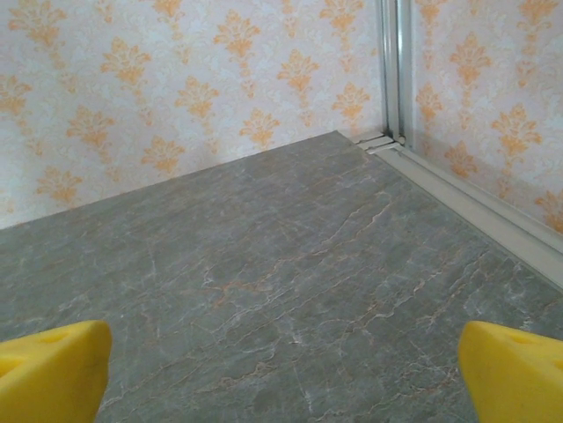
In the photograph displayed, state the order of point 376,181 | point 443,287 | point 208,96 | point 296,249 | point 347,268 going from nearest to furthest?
point 443,287 → point 347,268 → point 296,249 → point 376,181 → point 208,96

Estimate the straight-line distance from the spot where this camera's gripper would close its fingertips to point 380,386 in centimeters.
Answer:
12.8

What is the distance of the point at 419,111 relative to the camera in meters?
0.495

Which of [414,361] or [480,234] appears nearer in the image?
[414,361]

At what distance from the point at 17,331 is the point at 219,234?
0.188m

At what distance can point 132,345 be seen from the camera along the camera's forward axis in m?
0.251

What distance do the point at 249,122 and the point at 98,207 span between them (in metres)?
0.237

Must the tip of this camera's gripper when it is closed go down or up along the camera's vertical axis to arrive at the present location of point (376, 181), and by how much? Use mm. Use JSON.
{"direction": "up", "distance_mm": 66}

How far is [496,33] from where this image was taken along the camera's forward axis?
1.077ft

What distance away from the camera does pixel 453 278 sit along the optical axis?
0.245 metres

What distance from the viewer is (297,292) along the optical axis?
263 millimetres

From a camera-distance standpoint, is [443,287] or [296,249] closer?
[443,287]

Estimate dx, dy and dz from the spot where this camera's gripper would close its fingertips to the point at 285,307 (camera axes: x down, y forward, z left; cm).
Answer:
(3.8, 15.9, 0.0)

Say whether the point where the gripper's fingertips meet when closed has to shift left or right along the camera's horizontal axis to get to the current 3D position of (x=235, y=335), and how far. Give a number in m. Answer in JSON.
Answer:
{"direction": "left", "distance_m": 0.035}

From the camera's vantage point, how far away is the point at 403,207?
0.330m

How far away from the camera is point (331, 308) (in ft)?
0.800

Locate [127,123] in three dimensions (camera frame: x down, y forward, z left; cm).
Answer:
(-11.2, 45.2, 20.8)

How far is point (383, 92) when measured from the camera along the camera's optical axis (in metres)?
0.519

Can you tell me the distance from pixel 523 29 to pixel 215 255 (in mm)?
342

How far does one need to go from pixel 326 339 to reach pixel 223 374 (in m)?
0.069

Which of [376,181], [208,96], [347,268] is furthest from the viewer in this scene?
[208,96]

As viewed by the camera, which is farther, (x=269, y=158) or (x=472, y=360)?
(x=269, y=158)

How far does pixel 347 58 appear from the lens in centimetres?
48.7

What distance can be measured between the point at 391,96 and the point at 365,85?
4.3 cm

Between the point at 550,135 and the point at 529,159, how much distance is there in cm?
3.5

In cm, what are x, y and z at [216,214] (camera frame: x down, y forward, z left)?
(0.7, 38.7, 7.7)

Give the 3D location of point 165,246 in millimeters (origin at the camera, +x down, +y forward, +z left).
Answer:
(39, 353, 123)
